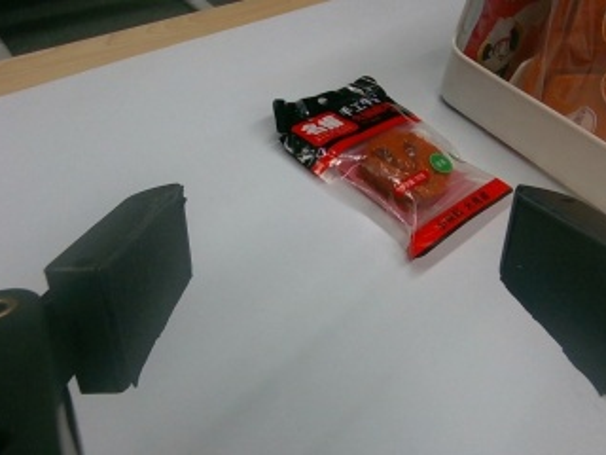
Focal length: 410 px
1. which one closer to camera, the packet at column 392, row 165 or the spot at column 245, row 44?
The packet at column 392, row 165.
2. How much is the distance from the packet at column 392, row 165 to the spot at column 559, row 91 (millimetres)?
141 millimetres.
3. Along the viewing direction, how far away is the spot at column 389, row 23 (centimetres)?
44.2 centimetres.
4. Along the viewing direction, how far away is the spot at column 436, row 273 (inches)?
9.7 inches.
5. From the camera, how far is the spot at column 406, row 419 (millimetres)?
192 millimetres.
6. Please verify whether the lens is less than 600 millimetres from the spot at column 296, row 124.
Yes.
